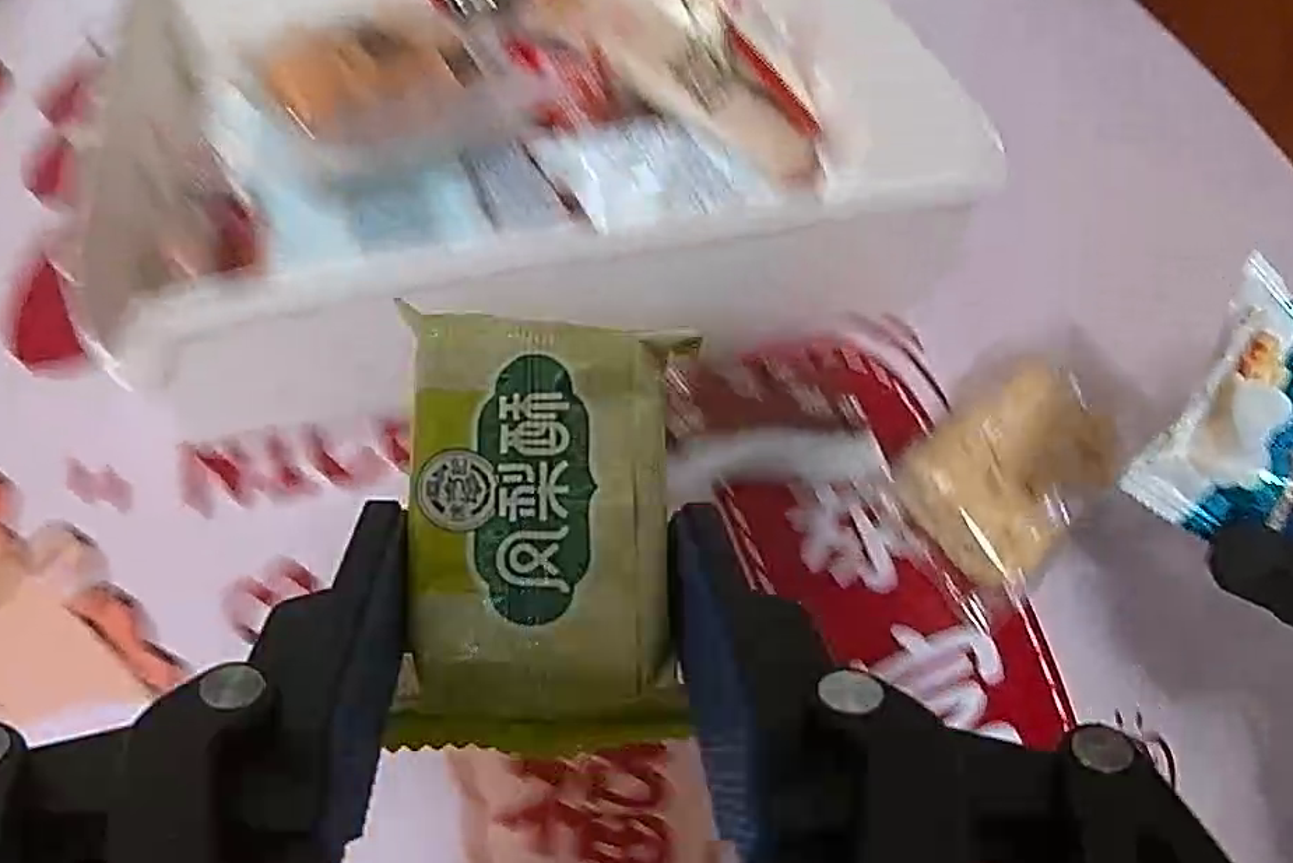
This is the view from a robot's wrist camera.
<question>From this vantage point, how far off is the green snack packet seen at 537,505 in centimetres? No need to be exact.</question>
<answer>Depth: 11 cm.</answer>
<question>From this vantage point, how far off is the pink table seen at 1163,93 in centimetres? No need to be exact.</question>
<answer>Depth: 47 cm.</answer>
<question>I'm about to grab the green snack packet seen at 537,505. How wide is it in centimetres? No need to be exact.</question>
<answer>Somewhere near 3 cm.</answer>
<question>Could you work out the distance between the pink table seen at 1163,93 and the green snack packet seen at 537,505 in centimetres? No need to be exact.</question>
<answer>approx 59 cm</answer>
